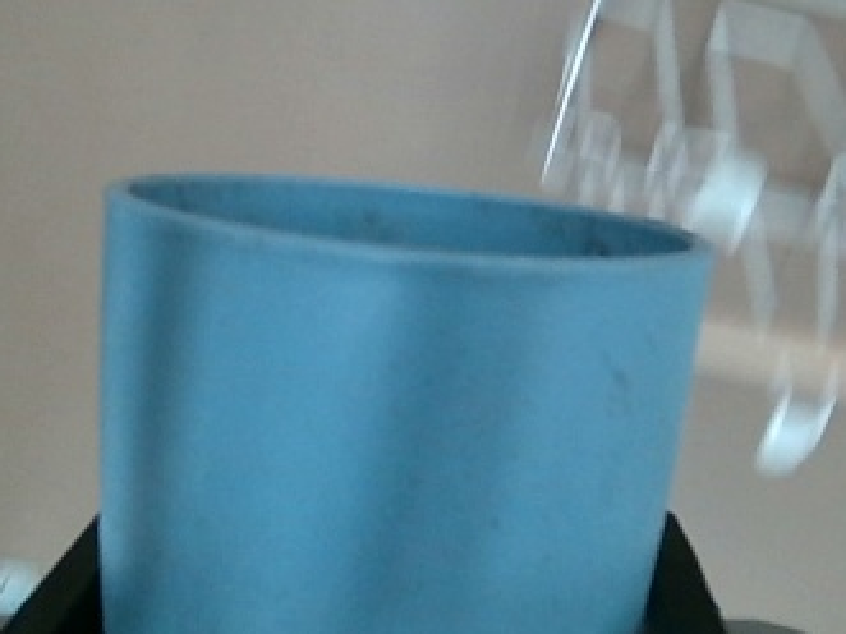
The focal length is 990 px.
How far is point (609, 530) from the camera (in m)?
0.110
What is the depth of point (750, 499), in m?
0.683
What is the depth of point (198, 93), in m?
0.515
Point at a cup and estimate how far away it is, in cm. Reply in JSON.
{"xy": [397, 405], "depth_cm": 9.5}
